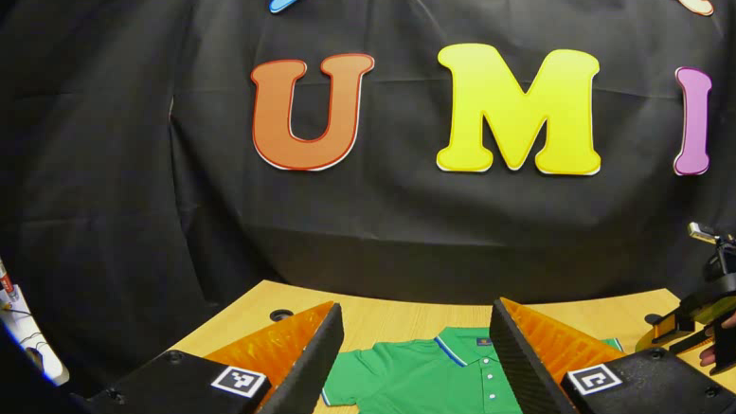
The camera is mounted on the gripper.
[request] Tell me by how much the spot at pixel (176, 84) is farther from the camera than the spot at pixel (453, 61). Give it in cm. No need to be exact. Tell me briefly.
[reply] Approximately 13 cm.
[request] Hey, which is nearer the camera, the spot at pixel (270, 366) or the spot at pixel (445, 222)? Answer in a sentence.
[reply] It looks like the spot at pixel (270, 366) is nearer.
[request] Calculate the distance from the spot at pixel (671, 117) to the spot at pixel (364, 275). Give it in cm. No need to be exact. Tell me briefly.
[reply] Estimated: 85 cm.
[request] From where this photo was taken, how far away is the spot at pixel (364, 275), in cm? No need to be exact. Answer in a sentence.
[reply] The camera is 70 cm from the spot at pixel (364, 275).
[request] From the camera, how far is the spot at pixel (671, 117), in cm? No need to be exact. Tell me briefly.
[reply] 39 cm or so.
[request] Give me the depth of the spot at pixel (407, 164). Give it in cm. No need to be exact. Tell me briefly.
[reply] Close to 63 cm.
